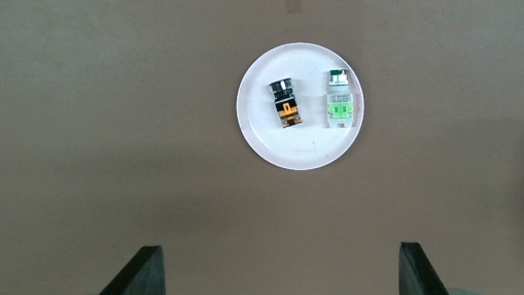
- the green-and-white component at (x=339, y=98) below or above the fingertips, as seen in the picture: above
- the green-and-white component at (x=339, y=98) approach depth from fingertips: 41 centimeters
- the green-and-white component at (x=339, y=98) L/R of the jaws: right
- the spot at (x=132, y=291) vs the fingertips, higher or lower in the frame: lower
